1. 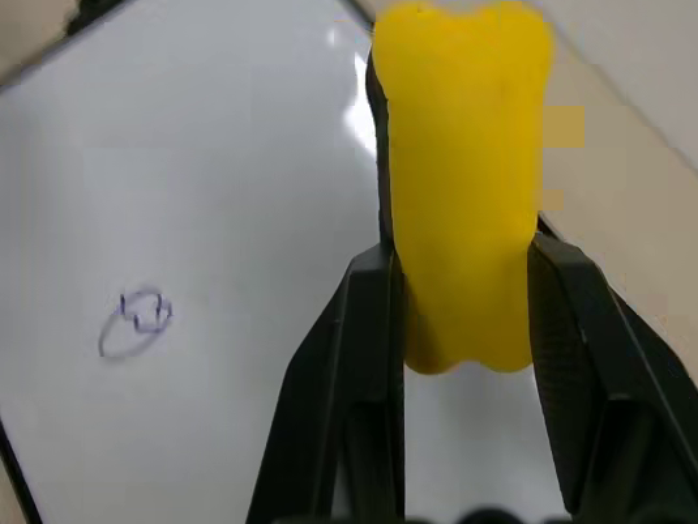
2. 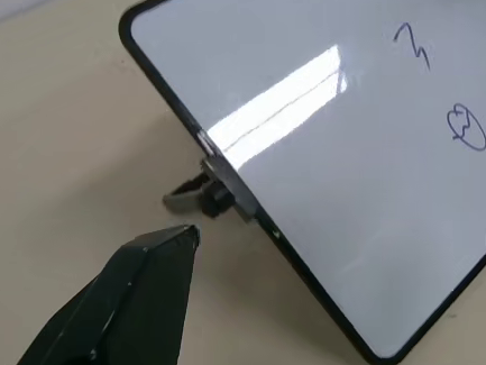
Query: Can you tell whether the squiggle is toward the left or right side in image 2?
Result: right
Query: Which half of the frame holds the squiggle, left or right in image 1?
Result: left
